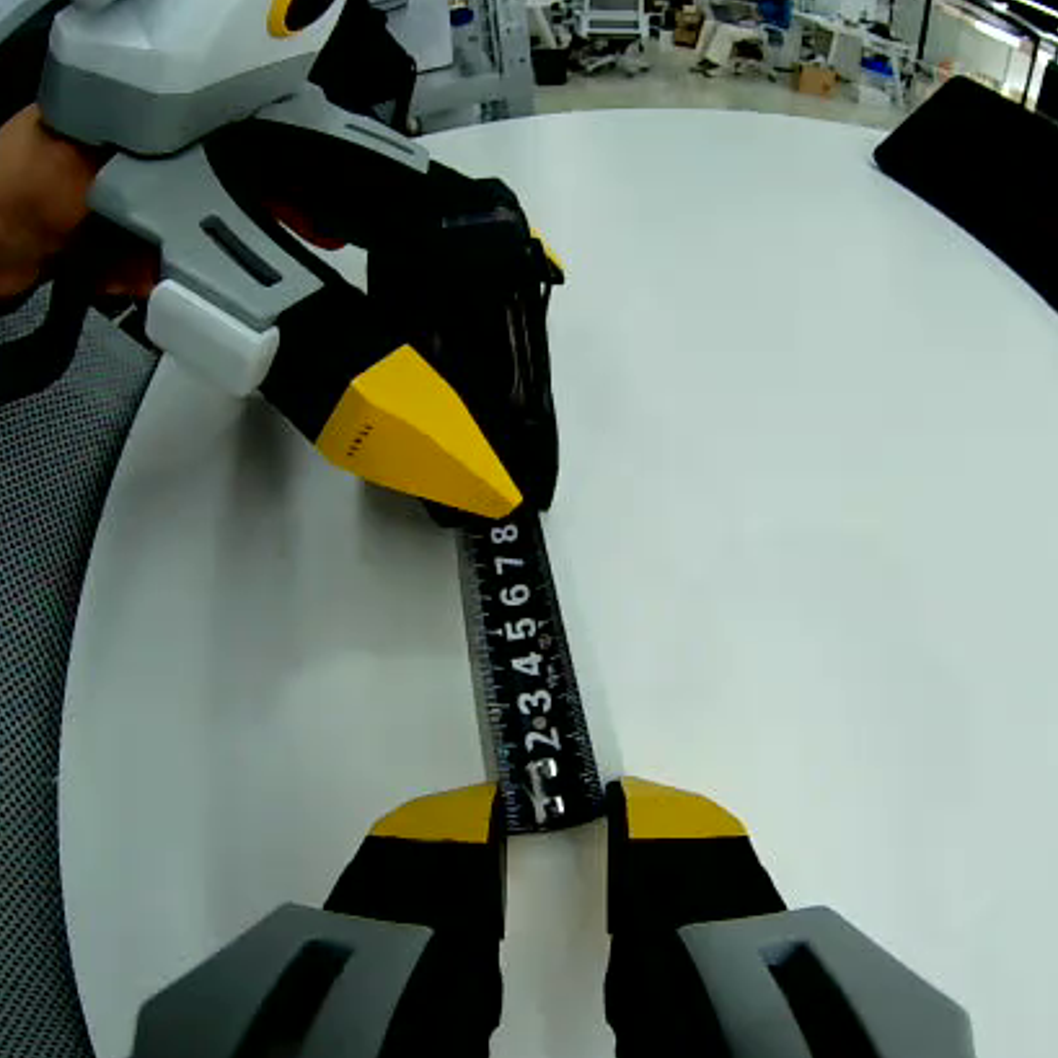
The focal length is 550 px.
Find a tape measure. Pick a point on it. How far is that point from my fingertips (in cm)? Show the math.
Where the fingertips would meet: pixel (572, 760), depth ≈ 12.5 cm
Tape measure: pixel (513, 619), depth ≈ 13.8 cm
Ahead = object depth - fingertip depth = 13.8 - 12.5 = 1.3 cm
Right of the fingertips ≈ -1.5 cm
Down from the fingertips ≈ -3.4 cm
Straight-line distance = √(ahead² + right² + down²) = √(1.3² + (-1.5)² + (-3.4)²) = 3.9 cm
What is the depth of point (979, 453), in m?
0.173
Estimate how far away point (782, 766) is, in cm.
12.1
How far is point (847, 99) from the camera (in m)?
2.675
